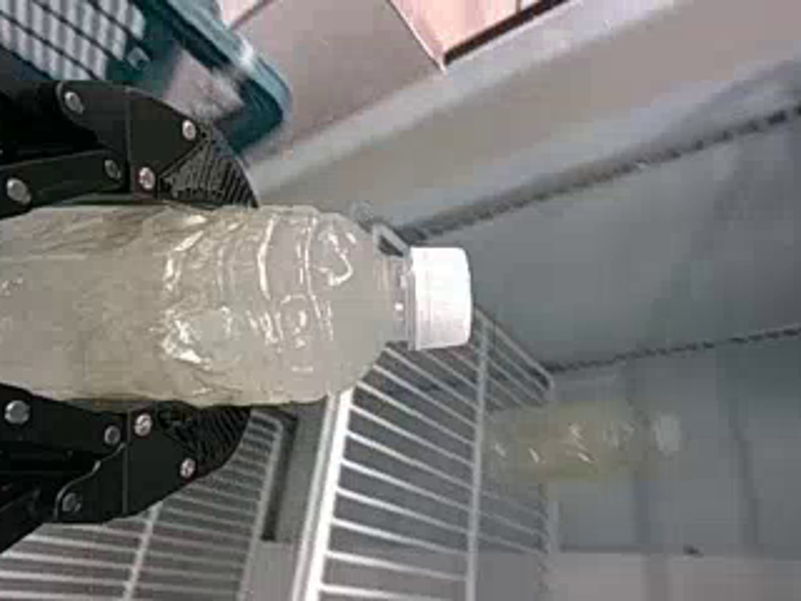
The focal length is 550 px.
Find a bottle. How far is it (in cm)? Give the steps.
Position in the image: (236, 306)
Endpoints: (226, 209), (226, 401)
Apparent size = 401 - 209 = 192 px
Actual size ≈ 5.2 cm
Distance from the camera = focal length · actual size / apparent size = 550 · 5.2 / 192 = 14.9 cm
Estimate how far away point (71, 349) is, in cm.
13.6
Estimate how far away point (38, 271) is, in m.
0.138
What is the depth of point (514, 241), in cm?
42.3
